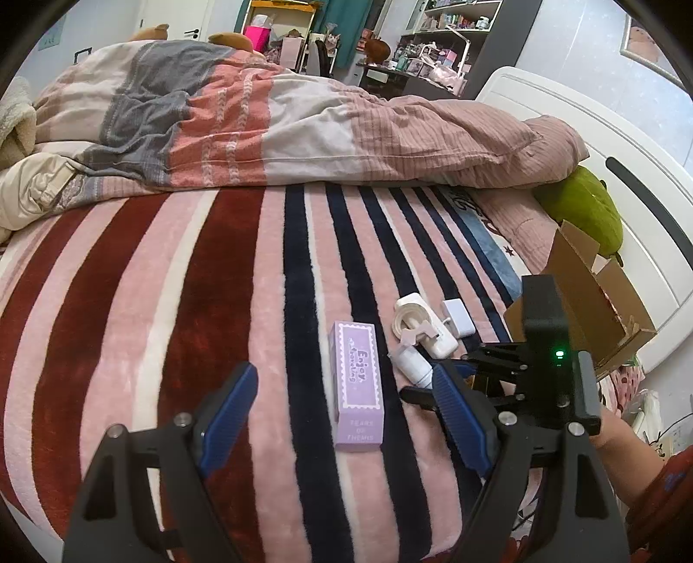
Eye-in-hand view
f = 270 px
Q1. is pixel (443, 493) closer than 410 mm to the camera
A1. yes

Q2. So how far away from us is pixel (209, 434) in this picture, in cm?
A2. Somewhere near 6.6 cm.

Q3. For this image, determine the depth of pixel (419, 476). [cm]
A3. I'd say 17.9 cm.

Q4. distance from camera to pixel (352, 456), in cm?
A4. I'd estimate 18.0 cm.

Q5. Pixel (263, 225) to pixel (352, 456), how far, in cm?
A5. Close to 28.6 cm.

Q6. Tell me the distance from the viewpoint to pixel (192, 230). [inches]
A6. It's 11.2 in away.

